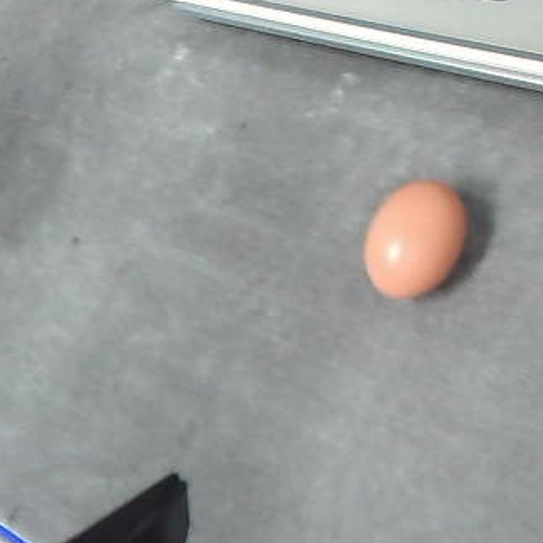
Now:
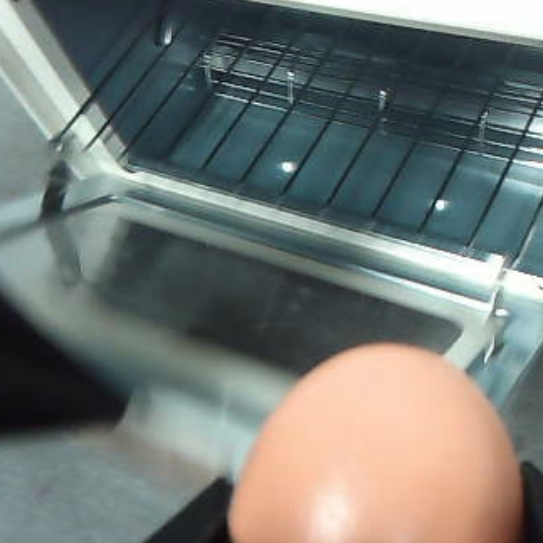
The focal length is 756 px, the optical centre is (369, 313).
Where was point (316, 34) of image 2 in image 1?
out of view
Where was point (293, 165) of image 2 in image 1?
out of view
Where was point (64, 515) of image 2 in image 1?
[139, 291]
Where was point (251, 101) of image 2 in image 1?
out of view
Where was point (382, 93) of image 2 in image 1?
out of view
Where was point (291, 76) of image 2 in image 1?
out of view
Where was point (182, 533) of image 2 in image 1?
on the gripper
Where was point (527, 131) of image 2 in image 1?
out of view
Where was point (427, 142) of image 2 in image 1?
out of view
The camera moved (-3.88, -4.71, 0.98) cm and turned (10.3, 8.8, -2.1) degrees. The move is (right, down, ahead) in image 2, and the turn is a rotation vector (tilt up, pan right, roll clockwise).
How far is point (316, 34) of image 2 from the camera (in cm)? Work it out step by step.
Match in image 1: out of view, so can't triangulate
Depth by eye ≈ 49.7 cm
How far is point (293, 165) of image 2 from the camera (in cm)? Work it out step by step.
Match in image 1: out of view, so can't triangulate
Depth by eye ≈ 46.3 cm
